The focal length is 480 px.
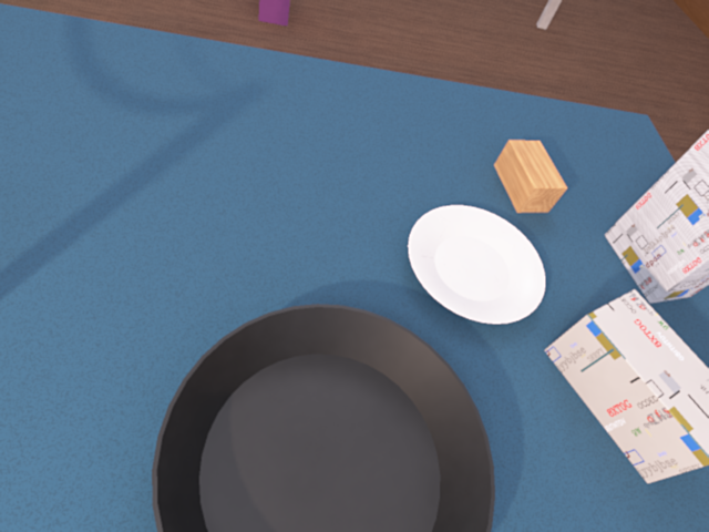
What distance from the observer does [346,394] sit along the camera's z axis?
0.410 metres

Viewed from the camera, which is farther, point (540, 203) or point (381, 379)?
point (540, 203)

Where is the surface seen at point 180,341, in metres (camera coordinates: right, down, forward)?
(-0.148, 0.064, 0.411)

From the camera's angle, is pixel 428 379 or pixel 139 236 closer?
pixel 428 379

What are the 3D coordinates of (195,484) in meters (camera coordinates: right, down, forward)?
(-0.113, 0.156, 0.344)

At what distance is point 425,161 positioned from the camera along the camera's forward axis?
61.1 cm

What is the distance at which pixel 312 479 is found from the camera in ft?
1.202

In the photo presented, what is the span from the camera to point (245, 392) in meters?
0.393

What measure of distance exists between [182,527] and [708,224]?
531mm

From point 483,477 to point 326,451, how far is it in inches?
4.73

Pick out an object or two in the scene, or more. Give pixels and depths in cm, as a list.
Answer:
- plate (476, 264): 52.4 cm
- block (530, 176): 56.4 cm
- box (639, 385): 39.9 cm

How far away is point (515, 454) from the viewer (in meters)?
0.414

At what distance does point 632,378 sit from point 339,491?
0.845 ft

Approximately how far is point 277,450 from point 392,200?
0.305 m

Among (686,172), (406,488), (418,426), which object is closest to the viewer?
(406,488)

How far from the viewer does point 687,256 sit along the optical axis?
0.500 m

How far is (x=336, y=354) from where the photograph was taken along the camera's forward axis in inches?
16.86

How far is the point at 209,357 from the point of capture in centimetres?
36.4
